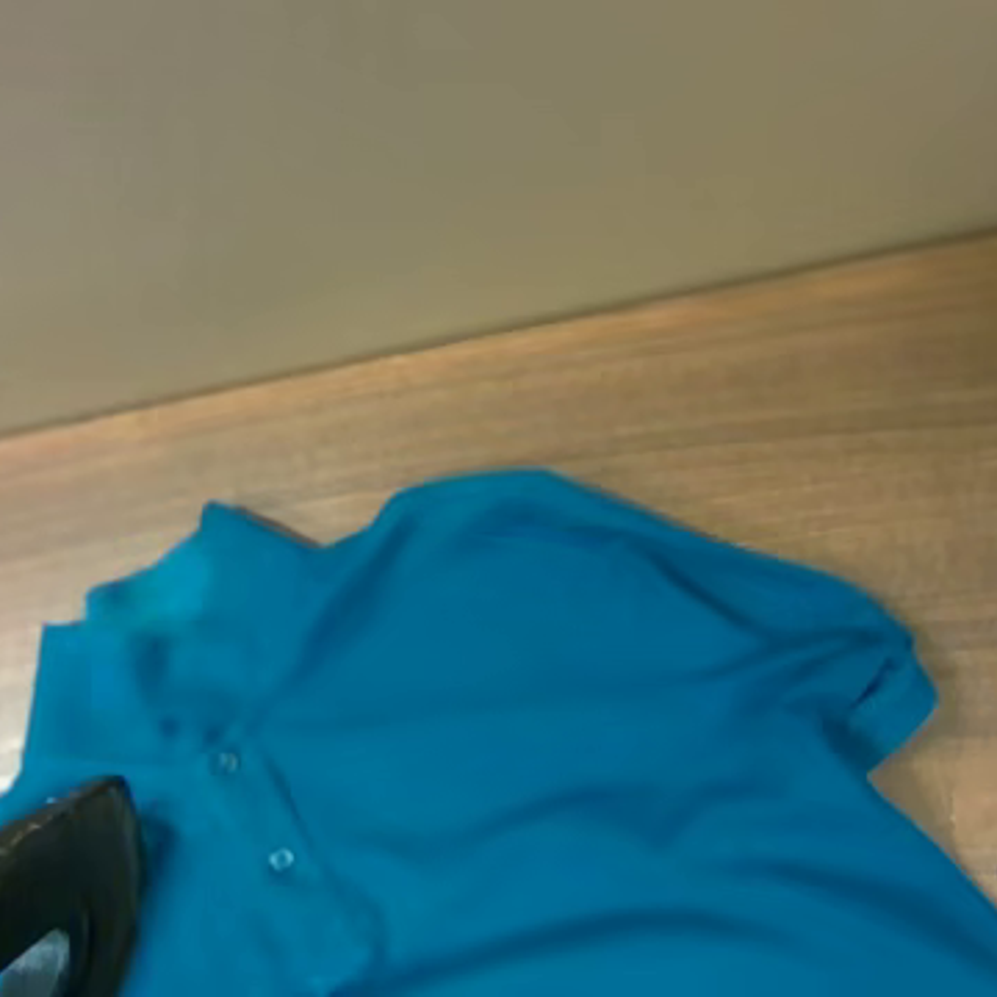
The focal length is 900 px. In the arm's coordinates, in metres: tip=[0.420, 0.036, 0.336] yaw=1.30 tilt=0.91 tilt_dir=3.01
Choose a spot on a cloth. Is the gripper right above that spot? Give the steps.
Cloth: pixel (494, 732)
Where the gripper would land: (728, 921)
Gap right in the picture ≈ -0.111 m
Gap up in the picture ≈ 0.086 m
Picture right, in the arm's axes = (cos(yaw), sin(yaw)) = (cos(1.30), sin(1.30)) = (0.267, 0.964)
Picture up, in the arm's axes = (-sin(yaw), cos(yaw)) = (-0.964, 0.267)
Move = gap right · picture right + gap up · picture up = -0.111 · (0.267, 0.964) + 0.086 · (-0.964, 0.267) = (-0.113, -0.084) m
Target = tip + move = (0.420, 0.036) + (-0.113, -0.084) = (0.307, -0.048) m
Length of the move = √((-0.113)² + (-0.084)²) = 0.141 m
Lined up (within 0.02 m)? 0.141 ≥ 0.02, so no
